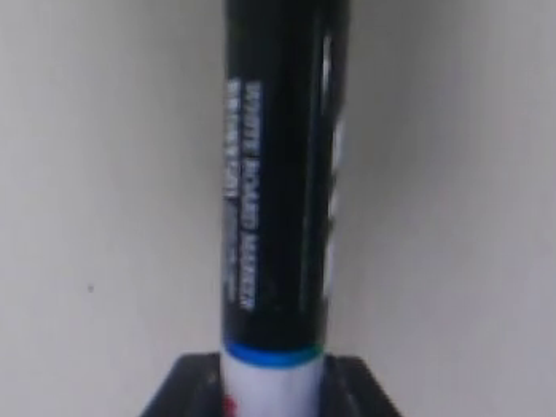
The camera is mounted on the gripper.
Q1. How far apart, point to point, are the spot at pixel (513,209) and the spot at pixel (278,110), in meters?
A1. 0.066 m

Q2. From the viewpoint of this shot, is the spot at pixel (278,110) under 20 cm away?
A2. yes

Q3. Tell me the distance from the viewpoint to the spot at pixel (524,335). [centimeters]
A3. 14.7 cm

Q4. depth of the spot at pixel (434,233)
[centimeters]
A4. 13.9 cm

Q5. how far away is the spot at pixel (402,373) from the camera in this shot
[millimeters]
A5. 152 mm

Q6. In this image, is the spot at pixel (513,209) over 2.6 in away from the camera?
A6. yes

